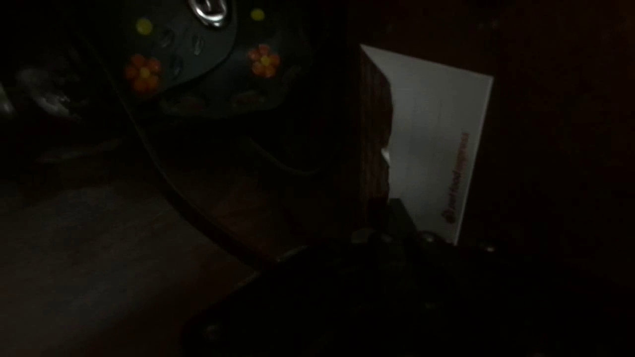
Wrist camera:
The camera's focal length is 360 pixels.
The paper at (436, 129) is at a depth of 15.4 cm.
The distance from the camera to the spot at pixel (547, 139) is 12.2 cm.
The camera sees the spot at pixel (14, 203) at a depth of 22.8 cm.
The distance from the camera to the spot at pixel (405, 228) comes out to 14.0 cm.
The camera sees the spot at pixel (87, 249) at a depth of 24.8 cm.
